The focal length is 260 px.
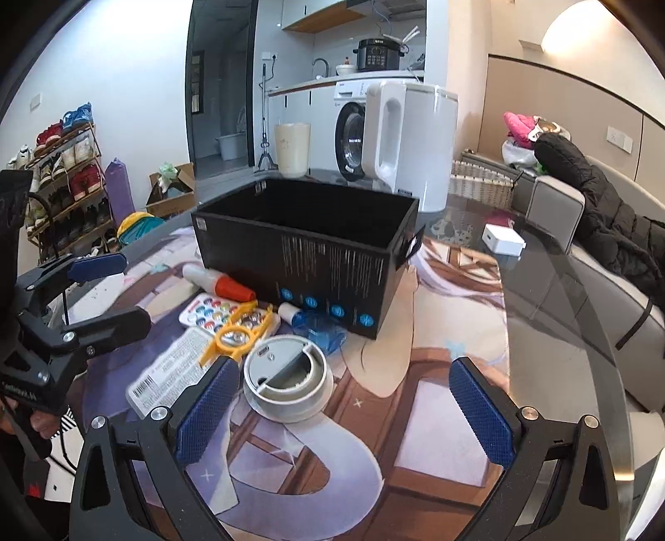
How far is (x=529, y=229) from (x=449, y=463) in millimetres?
495

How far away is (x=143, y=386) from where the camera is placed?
11.5 centimetres

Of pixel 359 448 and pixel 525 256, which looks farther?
pixel 525 256

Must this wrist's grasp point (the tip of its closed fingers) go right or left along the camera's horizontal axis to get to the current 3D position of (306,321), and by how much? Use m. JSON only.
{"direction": "left", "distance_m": 0.027}

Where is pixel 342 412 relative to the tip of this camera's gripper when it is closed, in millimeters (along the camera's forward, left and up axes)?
(10, 3, -36)

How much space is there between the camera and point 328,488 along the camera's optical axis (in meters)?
0.101

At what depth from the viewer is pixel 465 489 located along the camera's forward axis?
9.6 cm

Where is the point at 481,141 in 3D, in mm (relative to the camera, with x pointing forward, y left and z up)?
(1225, -850, 912)

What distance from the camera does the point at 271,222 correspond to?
0.297 metres

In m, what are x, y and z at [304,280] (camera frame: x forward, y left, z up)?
(0.176, 0.028, 0.006)

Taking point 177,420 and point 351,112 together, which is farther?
point 351,112

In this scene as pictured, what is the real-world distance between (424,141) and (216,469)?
1.489 ft

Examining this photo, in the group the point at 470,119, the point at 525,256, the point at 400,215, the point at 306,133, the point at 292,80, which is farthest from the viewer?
the point at 292,80

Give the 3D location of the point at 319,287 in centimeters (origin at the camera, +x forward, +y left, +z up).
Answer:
(17.5, 1.7, 0.1)

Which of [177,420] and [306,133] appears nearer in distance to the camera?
[177,420]

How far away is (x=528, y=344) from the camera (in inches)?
7.18

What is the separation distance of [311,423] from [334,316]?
7.9cm

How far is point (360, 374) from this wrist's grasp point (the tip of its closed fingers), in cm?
3.9

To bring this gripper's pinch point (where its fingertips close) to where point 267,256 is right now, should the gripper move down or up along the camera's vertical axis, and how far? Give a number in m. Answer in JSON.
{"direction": "up", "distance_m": 0.060}

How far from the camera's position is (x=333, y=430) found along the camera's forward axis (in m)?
0.129

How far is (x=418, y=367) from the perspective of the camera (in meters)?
0.165

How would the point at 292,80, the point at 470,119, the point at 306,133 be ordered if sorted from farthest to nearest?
the point at 292,80, the point at 470,119, the point at 306,133

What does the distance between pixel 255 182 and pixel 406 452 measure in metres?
0.280

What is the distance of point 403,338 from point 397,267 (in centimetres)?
5.4

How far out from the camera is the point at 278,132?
0.482 metres

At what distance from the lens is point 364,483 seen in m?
0.104

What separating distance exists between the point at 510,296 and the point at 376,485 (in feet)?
0.755
